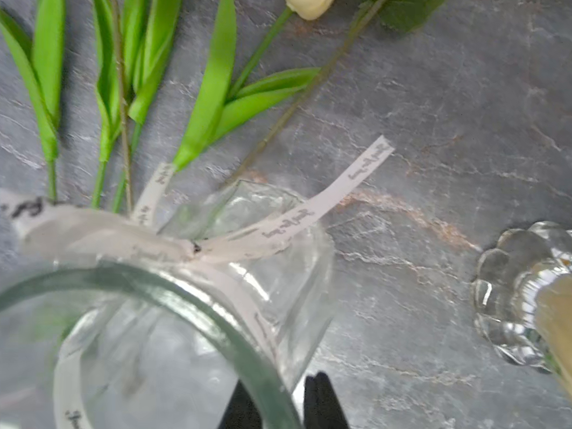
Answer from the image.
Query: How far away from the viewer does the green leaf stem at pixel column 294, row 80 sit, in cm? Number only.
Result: 24.4
